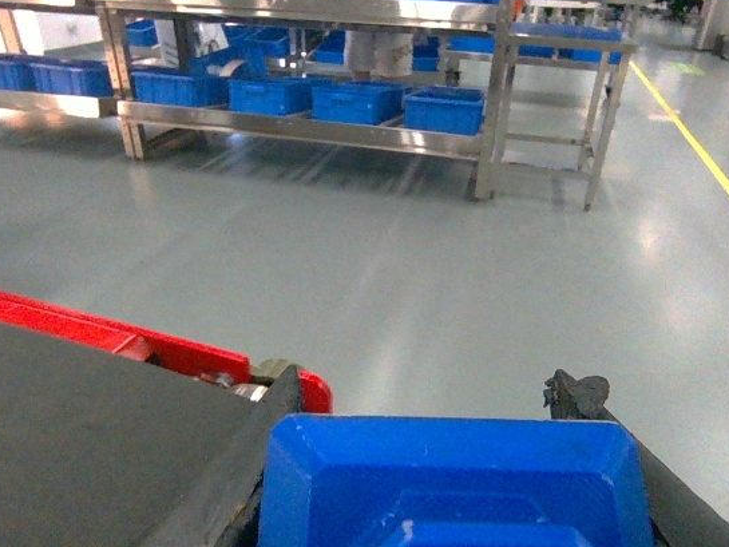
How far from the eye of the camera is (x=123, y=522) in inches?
12.59

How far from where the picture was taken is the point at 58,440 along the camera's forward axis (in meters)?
0.368

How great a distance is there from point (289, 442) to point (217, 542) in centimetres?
1.4

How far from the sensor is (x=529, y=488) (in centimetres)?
5.9

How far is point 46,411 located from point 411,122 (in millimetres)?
2341

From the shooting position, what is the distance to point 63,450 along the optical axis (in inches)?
14.22

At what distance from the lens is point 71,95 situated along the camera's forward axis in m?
2.912

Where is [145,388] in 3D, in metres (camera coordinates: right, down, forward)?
(-0.164, 0.087, 0.412)

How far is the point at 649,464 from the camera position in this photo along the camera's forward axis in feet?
0.242

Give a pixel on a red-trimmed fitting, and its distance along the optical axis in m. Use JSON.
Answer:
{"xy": [117, 332], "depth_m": 0.475}

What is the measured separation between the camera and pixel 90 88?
2898 millimetres

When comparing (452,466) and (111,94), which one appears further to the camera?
(111,94)

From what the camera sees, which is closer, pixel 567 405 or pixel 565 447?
pixel 565 447

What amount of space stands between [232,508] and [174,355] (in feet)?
1.407

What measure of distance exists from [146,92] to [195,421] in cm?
283.1

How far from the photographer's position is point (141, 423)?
1.258ft

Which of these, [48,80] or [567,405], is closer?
[567,405]

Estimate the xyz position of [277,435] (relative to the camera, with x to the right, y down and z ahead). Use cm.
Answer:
(-1.0, 1.9, 6.4)
